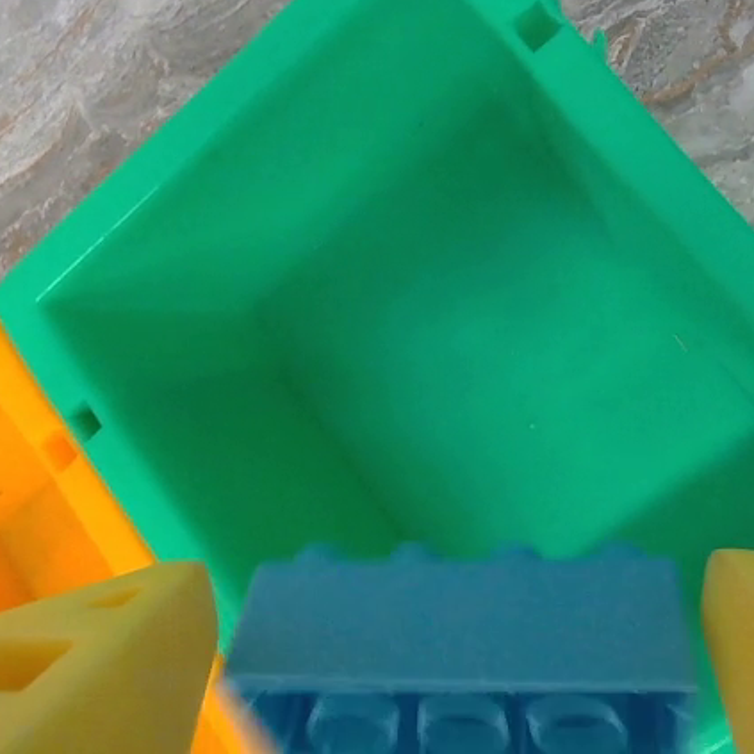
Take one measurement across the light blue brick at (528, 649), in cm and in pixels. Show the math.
Real size ≈ 5.6 cm
Opposite edges: (232, 649), (690, 649)
Apparent size = 690 - 232 = 458 px
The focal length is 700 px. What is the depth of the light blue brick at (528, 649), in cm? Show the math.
Depth = focal length × real size / apparent size = 700 × 5.6 / 458 = 8.6 cm
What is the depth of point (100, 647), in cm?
6.7
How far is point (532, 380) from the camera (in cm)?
19.1
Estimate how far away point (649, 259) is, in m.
0.159
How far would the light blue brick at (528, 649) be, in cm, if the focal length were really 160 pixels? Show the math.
Depth = focal length × real size / apparent size = 160 × 5.6 / 458 = 2.0 cm
